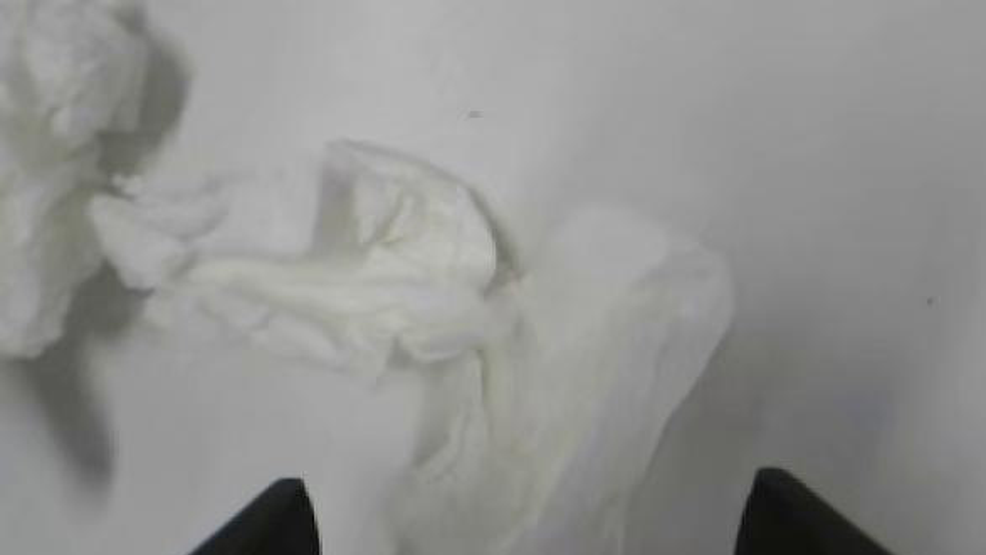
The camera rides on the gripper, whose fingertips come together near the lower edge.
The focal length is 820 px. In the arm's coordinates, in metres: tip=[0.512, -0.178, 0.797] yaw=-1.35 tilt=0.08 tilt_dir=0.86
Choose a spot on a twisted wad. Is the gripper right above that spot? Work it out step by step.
Twisted wad: at (521, 438)
Going straight down, the gripper lands at: (536, 486)
Error right in the picture ≈ -0.002 m
Error up in the picture ≈ 0.008 m
Picture right, in the arm's axes = (cos(yaw), sin(yaw)) = (cos(-1.35), sin(-1.35)) = (0.219, -0.976)
Picture up, in the arm's axes = (-sin(yaw), cos(yaw)) = (0.976, 0.219)
Move = error right * picture right + error up * picture up = -0.002 * (0.219, -0.976) + 0.008 * (0.976, 0.219) = (0.007, 0.004) m
New position = tip + move = (0.512, -0.178) + (0.007, 0.004) = (0.519, -0.174) m
Length of the move = sqrt(0.007^2 + 0.004^2) = 0.008 m
Lined up (within 0.02 m)? 0.008 < 0.02, so yes
